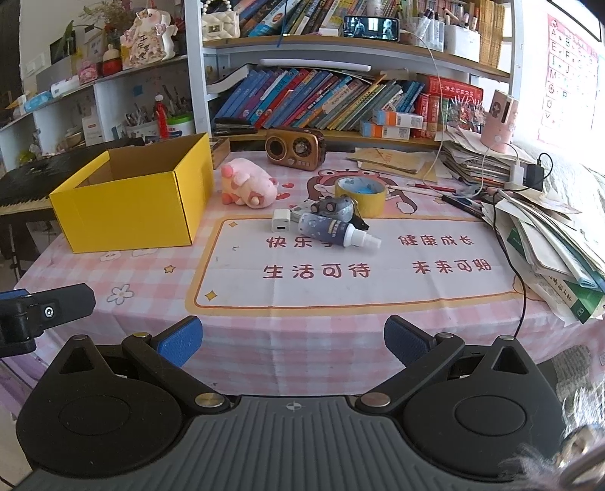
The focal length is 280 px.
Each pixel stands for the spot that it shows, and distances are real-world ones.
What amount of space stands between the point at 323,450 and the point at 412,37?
33.09 inches

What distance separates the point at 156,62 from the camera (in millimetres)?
608

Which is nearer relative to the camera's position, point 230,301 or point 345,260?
point 230,301

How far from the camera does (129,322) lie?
0.986ft

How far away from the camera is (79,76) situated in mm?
650

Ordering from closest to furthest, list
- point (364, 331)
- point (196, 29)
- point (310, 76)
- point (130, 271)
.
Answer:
point (364, 331) → point (130, 271) → point (196, 29) → point (310, 76)

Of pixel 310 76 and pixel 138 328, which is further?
pixel 310 76

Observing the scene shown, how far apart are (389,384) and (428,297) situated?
11.59 inches

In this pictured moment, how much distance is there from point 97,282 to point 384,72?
941 millimetres

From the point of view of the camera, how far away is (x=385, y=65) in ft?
2.442

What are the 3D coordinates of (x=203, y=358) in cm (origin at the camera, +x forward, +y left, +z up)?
(32.1, 10.9, -13.3)

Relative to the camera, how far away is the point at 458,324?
280 mm

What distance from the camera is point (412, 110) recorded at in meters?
0.744

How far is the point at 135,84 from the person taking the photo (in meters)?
0.884

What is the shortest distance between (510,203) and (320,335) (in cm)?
44.5

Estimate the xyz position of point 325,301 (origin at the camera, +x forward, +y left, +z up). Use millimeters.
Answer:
(318, -39, -58)

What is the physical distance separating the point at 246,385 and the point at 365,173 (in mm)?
509

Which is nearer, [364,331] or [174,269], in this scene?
[364,331]

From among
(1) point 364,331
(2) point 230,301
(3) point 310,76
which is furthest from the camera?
(3) point 310,76

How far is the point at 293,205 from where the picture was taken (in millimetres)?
500

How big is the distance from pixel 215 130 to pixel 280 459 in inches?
34.07

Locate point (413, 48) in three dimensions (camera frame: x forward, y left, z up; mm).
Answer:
(559, -324, 542)

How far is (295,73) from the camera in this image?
70.9cm
